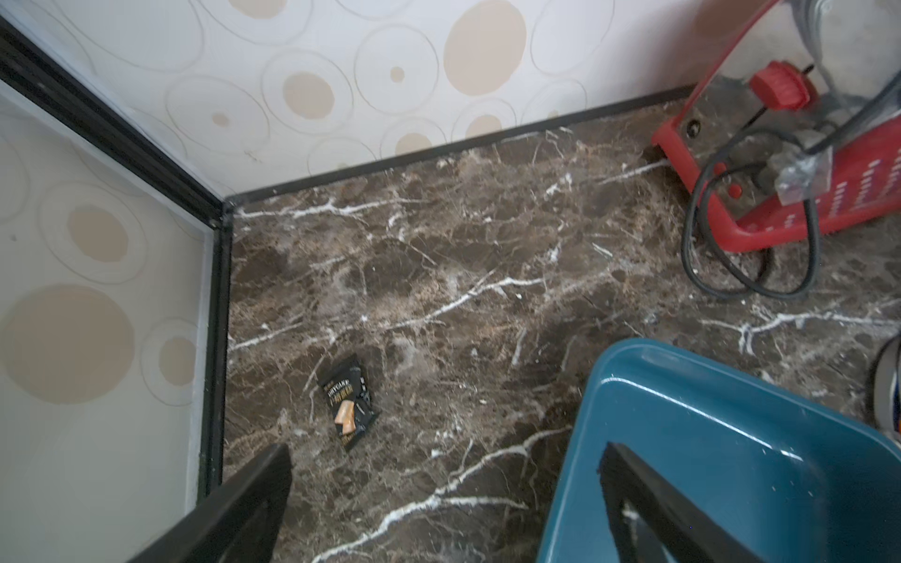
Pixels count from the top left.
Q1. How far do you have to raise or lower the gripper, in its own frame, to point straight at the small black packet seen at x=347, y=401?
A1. down: 16.6 cm

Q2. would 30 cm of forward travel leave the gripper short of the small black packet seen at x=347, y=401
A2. no

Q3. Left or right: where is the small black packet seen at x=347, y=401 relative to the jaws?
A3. left

